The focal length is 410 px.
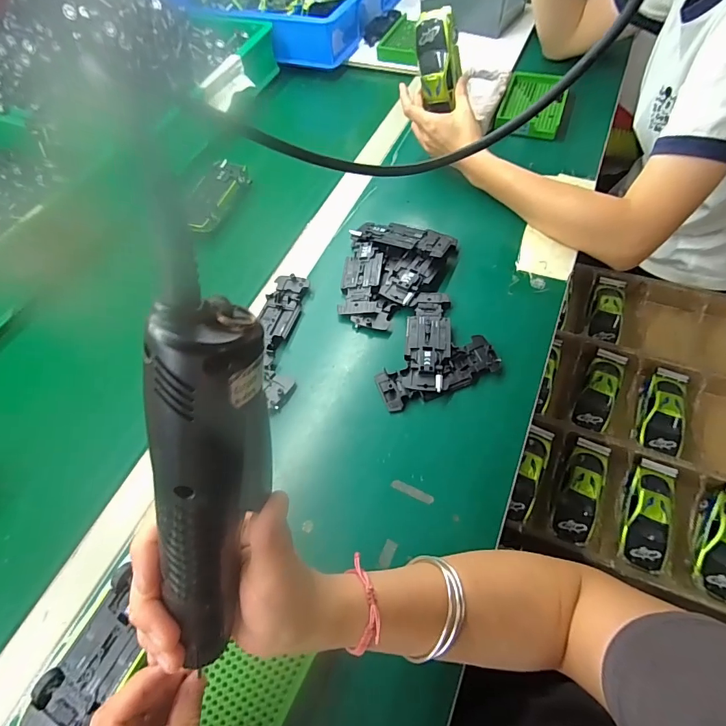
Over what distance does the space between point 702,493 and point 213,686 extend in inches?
21.99

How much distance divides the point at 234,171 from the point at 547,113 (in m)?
0.478

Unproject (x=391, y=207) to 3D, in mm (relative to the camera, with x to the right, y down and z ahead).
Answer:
(40, -217, 572)

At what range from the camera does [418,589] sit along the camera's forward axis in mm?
257

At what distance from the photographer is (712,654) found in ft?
0.674

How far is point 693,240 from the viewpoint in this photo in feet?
2.068

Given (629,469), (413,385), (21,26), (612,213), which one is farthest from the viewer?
(21,26)

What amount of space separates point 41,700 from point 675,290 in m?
0.860

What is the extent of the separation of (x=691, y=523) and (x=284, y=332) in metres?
0.536

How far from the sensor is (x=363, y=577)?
244mm

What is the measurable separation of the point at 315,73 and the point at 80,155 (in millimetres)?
439

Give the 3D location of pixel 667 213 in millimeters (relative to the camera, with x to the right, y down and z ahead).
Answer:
(331, -163, 445)

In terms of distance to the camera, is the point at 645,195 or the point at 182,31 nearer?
the point at 645,195

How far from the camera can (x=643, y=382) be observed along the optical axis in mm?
593

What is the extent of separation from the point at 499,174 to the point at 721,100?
21.5 centimetres

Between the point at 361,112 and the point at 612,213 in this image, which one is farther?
the point at 361,112

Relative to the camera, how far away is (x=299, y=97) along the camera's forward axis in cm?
77.7

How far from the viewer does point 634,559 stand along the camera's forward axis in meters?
0.483

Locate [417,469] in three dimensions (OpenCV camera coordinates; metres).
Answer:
(0.051, 0.100, 0.386)

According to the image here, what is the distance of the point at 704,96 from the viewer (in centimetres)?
41.9

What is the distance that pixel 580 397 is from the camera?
580 millimetres

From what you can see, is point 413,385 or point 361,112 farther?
point 361,112

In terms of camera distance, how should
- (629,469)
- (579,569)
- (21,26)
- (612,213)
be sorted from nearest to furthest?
(579,569) < (612,213) < (629,469) < (21,26)
